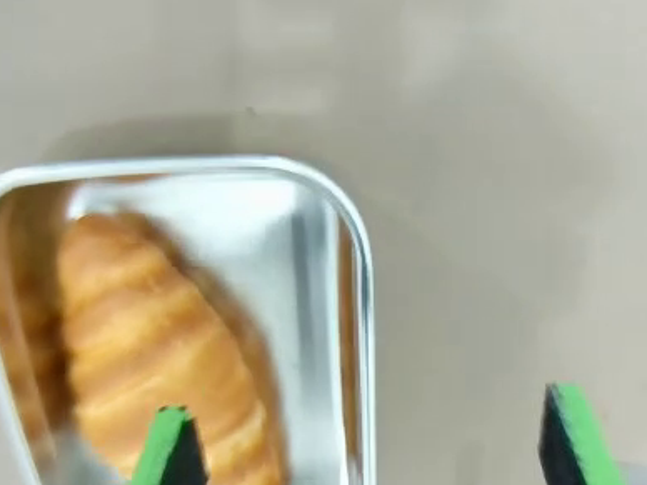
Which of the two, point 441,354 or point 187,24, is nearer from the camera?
point 187,24

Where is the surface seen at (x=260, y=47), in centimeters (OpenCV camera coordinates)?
(-2.1, -6.3, 19.0)

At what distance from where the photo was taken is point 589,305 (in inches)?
8.11

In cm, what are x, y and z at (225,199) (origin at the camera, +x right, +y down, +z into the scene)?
(-3.3, -1.5, 20.2)

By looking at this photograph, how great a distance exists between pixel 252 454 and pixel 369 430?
4.9 centimetres

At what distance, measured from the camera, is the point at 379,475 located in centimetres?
22.6

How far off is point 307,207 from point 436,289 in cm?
5.3

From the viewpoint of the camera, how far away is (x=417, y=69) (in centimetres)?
18.9

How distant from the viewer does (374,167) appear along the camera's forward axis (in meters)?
0.198

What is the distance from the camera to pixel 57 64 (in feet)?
0.635

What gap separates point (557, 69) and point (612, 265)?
2.91 inches

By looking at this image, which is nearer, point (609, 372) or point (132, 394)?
point (132, 394)

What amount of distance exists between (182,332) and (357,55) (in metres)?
0.103

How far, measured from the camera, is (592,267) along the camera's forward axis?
0.664ft

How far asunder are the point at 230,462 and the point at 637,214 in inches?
6.48

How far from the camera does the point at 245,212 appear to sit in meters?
0.203

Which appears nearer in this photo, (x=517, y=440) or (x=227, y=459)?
(x=227, y=459)

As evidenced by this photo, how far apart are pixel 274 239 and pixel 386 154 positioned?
0.047m

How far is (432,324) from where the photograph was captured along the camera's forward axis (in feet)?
0.688

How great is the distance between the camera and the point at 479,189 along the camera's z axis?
7.79 inches

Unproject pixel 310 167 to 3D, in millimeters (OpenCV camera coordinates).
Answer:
(-4, -25, 198)
